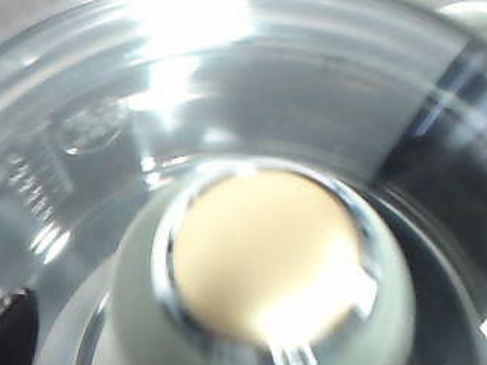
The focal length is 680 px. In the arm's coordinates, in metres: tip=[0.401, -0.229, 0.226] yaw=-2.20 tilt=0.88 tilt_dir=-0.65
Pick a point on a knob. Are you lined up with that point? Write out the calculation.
Knob: at (260, 260)
Going straight down, the gripper lands at: (269, 314)
Error right in the image: about -0.002 m
Error up in the image: about 0.012 m
Image right, in the arm's axes = (cos(yaw), sin(yaw)) = (cos(-2.20), sin(-2.20)) = (-0.589, -0.808)
Image up, in the arm's axes = (-sin(yaw), cos(yaw)) = (0.808, -0.589)
Move = error right * image right + error up * image up = -0.002 * (-0.589, -0.808) + 0.012 * (0.808, -0.589) = (0.011, -0.005) m
Target = tip + move = (0.401, -0.229) + (0.011, -0.005) = (0.412, -0.234) m
Length of the move = sqrt(0.011^2 + (-0.005)^2) = 0.012 m
Lined up (within 0.02 m)? 0.012 < 0.02, so yes
